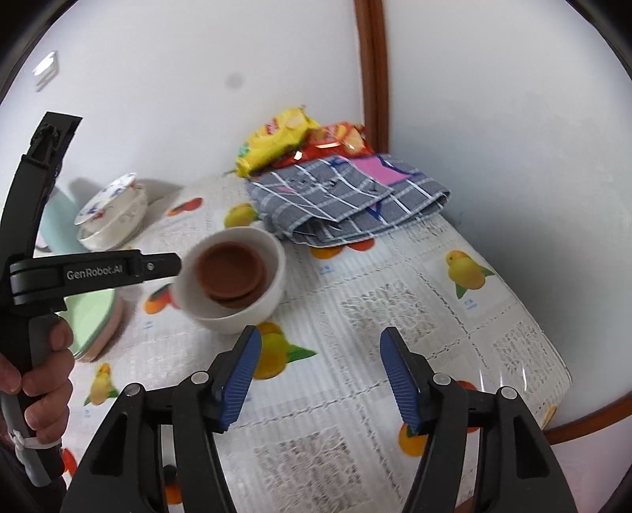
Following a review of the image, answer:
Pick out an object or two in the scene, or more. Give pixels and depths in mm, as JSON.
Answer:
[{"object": "table", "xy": [454, 315], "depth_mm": 223}]

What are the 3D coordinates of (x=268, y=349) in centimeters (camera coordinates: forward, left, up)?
(23.0, 5.2, -8.0)

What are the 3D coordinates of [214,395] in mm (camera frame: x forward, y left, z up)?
(69, 36, -43)

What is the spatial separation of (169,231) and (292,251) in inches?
10.02

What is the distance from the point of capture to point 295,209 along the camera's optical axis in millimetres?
280

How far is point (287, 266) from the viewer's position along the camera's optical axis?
301 millimetres

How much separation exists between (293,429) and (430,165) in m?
0.548

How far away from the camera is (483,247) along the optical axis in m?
0.402

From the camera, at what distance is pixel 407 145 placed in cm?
52.4

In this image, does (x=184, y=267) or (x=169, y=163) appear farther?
(x=169, y=163)

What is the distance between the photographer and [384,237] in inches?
12.43

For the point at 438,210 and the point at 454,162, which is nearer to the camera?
the point at 438,210

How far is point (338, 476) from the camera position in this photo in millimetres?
144

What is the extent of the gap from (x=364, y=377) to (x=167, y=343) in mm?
224

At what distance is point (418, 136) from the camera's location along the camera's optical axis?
0.470 m

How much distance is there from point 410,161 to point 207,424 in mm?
628

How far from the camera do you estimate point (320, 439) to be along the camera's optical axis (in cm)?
16.7

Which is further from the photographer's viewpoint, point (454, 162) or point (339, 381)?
point (454, 162)
